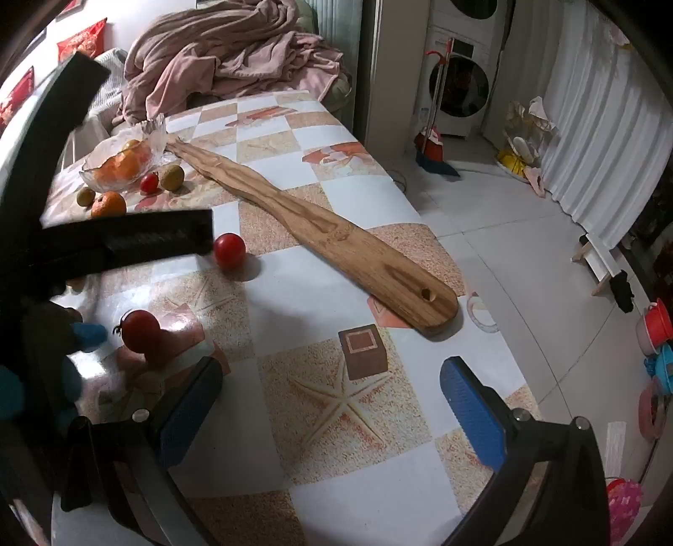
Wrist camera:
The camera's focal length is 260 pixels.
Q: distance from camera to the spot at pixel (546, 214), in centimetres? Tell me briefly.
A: The spot at pixel (546, 214) sits 120.8 centimetres from the camera.
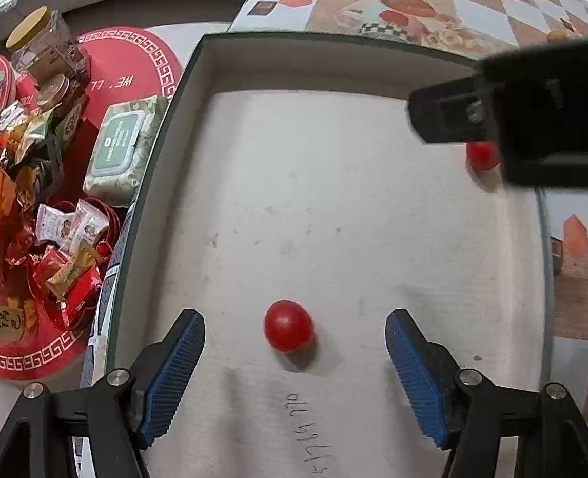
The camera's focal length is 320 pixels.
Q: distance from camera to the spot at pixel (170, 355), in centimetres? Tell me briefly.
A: The spot at pixel (170, 355) sits 8.7 centimetres from the camera.
